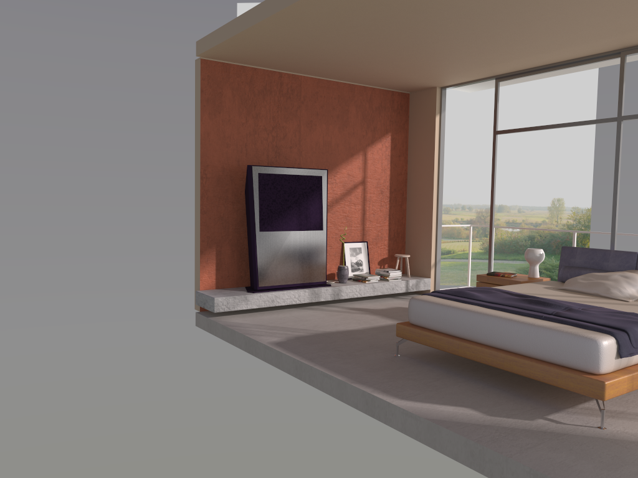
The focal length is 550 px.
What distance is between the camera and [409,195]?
28.8 ft

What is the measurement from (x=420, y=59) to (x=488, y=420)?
14.9ft

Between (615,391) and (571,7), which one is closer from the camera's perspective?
(615,391)

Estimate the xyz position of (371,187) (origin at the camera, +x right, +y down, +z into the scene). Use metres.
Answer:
(0.79, -0.78, 8.41)

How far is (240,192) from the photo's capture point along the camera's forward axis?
7.19 metres

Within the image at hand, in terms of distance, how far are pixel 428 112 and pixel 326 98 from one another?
1667 millimetres

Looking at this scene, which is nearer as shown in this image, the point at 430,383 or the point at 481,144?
the point at 430,383

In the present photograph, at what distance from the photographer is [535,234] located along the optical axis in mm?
24702

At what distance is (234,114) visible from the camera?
707 centimetres

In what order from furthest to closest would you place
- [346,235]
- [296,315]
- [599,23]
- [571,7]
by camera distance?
[346,235], [296,315], [599,23], [571,7]

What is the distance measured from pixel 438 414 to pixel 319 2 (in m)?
3.53

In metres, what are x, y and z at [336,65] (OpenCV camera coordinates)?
(0.22, -2.22, 7.04)

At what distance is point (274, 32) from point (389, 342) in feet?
11.2

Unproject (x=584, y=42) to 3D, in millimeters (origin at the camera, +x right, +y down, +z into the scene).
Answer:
(2813, -2093, 5864)

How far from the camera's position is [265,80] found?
23.9 feet

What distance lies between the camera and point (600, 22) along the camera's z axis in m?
5.22

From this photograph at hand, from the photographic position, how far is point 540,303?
177 inches

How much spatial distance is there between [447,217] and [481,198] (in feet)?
5.65

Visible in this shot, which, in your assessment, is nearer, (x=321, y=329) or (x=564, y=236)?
(x=321, y=329)

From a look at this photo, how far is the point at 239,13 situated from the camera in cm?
2525

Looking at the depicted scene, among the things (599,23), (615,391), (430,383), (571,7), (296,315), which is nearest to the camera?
(615,391)

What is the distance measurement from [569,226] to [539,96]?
590cm

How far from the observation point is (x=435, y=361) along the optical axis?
16.3 feet
